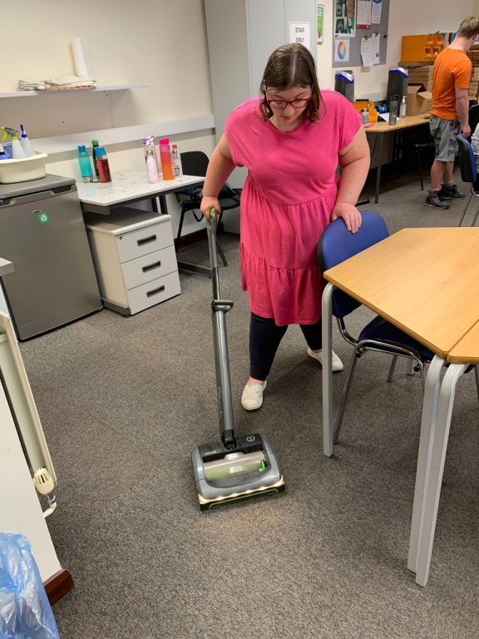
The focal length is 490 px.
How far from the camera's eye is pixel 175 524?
1.60m

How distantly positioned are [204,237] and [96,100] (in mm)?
1467

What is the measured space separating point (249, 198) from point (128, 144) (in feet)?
7.05

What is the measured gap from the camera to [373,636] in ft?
4.09

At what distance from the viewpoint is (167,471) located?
1825mm

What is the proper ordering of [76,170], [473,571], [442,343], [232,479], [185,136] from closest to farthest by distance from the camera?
[442,343]
[473,571]
[232,479]
[76,170]
[185,136]

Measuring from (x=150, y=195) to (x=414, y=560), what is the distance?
2.32m

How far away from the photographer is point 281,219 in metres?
1.71

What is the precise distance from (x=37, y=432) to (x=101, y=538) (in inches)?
21.1

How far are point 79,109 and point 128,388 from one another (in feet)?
6.58

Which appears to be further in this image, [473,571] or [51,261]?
[51,261]

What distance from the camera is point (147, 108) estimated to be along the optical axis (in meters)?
3.62

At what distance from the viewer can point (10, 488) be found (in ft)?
3.89

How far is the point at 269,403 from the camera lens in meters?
2.15

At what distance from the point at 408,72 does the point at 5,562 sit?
6426 millimetres

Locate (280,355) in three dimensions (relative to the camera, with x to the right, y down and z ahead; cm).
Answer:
(21, 19, 251)

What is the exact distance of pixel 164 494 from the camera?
1725mm

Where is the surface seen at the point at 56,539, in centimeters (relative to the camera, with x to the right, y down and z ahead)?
(-59, 71, 158)

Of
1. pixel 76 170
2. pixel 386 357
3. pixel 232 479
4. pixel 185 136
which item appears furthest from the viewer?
pixel 185 136

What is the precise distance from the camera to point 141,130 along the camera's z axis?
140 inches

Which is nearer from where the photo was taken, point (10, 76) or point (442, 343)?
point (442, 343)

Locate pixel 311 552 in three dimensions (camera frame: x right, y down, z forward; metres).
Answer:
(0.22, 0.70, 1.48)

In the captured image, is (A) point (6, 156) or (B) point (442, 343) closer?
(B) point (442, 343)
